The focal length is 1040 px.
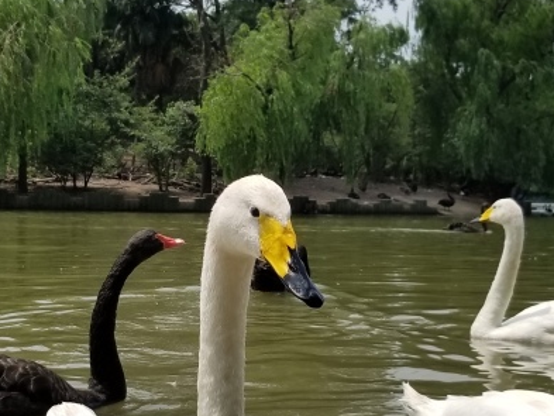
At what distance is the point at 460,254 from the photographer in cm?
1864

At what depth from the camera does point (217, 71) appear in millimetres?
41456

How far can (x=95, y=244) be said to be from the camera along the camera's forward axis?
1833 centimetres

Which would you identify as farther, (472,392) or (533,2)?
(533,2)

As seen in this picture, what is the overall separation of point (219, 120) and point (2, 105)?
7027 mm

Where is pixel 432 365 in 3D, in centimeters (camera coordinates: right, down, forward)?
(113, 115, 758)

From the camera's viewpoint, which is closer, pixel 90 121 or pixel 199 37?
pixel 90 121

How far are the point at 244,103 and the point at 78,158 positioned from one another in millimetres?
6433

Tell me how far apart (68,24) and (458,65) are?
1525cm

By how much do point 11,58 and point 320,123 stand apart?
1114 centimetres

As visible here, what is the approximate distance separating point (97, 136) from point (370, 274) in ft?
78.0

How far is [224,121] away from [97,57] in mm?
17295

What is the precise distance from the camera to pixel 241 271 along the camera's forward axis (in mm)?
3028

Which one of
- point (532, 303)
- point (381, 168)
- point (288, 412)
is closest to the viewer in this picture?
point (288, 412)

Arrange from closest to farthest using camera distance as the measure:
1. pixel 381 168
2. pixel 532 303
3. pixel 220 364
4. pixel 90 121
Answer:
pixel 220 364 < pixel 532 303 < pixel 90 121 < pixel 381 168

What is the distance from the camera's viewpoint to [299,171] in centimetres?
4136

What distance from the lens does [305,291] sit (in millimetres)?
2690

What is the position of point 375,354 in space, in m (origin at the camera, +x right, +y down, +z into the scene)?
(0.75, 1.11, 7.90)

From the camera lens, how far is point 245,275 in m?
3.04

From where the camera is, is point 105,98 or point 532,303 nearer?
point 532,303

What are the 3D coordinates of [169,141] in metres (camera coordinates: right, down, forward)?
(-3.88, -2.38, 37.73)

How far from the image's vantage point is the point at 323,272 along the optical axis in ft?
48.4

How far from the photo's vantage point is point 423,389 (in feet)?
22.0
